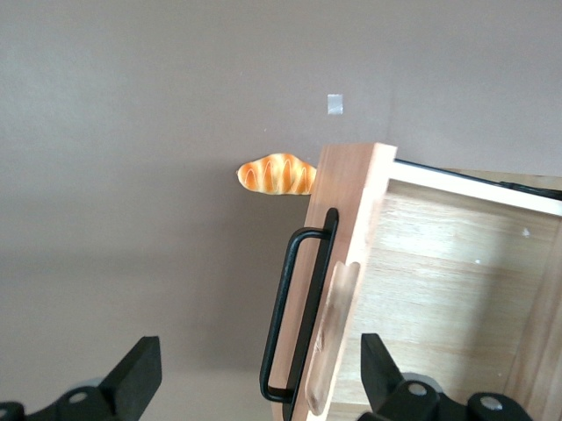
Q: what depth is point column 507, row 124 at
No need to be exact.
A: 23 inches
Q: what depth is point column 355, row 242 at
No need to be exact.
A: 10 inches
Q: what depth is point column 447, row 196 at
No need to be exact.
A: 14 inches
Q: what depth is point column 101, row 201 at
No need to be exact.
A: 20 inches
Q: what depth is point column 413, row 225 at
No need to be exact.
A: 14 inches
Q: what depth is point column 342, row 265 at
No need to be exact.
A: 10 inches
